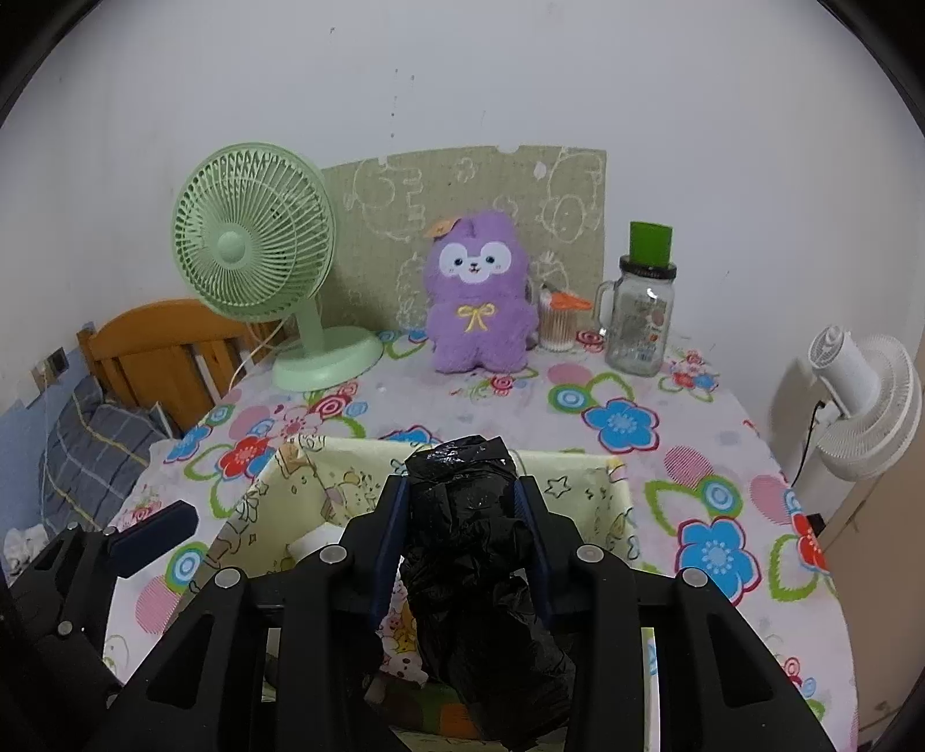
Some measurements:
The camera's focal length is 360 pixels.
1. Planning a pinch grasp on the purple plush toy @ (x=477, y=295): how wide is it?
a. 10 in
b. 5 in
c. 2 in
b
2. Is the purple plush toy @ (x=477, y=295) farther from the camera than the green lid @ (x=650, y=244), or is it the other way around?
a. the green lid
b. the purple plush toy
b
3. For this image, determine the depth of the green desk fan @ (x=261, y=260).
a. 12 in
b. 6 in
a
4. Can you see whether the crumpled black plastic bag @ (x=474, y=556) or the cotton-swab pot @ (x=558, y=330) is farther from the camera?
a. the cotton-swab pot
b. the crumpled black plastic bag
a
5. Judging from the image, how far is the purple plush toy @ (x=477, y=295) from the green desk fan @ (x=261, y=260)?
a. 10 in
b. 20 in
a
